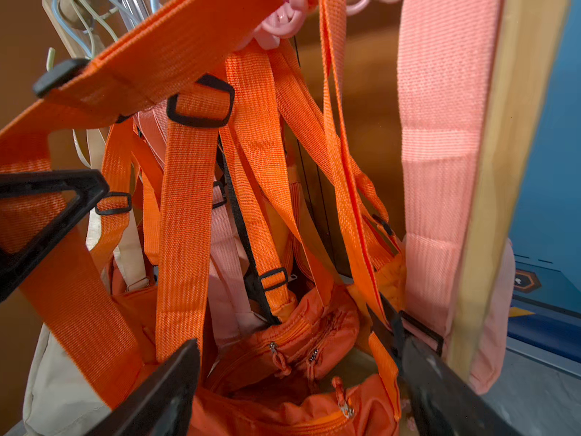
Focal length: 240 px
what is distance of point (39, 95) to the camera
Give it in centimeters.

About 11.3 centimeters.

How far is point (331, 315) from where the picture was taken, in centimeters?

30.8 centimeters.

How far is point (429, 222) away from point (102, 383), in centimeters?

Just about 25.5 centimeters.

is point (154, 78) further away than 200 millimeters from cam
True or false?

False

